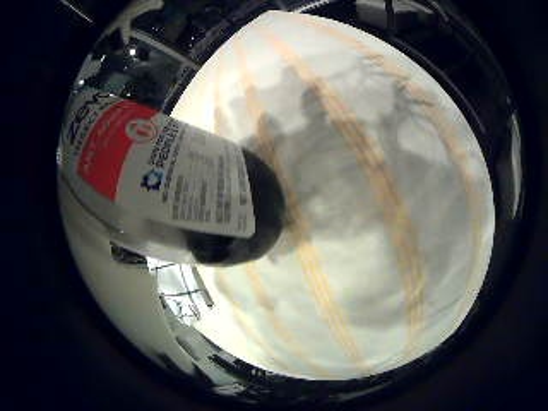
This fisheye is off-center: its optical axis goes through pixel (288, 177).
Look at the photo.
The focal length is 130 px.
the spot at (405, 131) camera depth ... 6.8 cm
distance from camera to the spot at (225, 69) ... 24.0 cm
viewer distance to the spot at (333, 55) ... 10.8 cm
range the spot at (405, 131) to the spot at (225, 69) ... 36.6 cm
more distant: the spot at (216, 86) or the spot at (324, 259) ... the spot at (216, 86)
